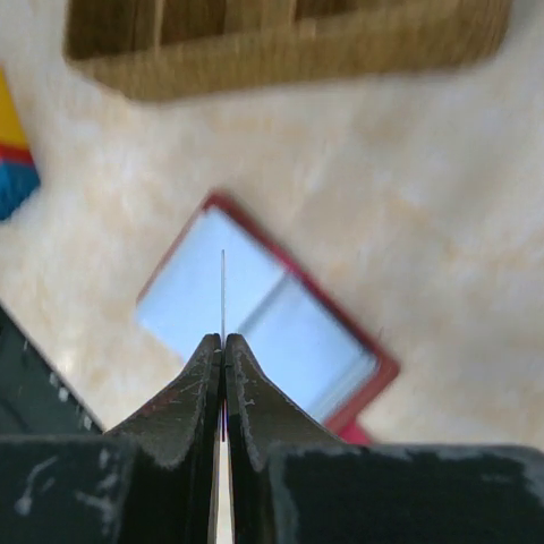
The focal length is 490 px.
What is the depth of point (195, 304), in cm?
31.6
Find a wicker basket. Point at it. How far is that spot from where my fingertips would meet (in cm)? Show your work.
Where the fingertips would meet: pixel (225, 343), depth ~ 14.9 cm
Wicker basket: pixel (169, 50), depth ~ 27.2 cm
Ahead = object depth - fingertip depth = 27.2 - 14.9 = 12.3 cm
Right of the fingertips ~ -3.4 cm
Down from the fingertips ~ -14.6 cm
Total distance = sqrt(ahead**2 + right**2 + down**2) = sqrt(12.3**2 + (-3.4)**2 + (-14.6)**2) = 19.4 cm
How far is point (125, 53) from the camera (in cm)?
35.9
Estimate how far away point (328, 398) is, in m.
0.275
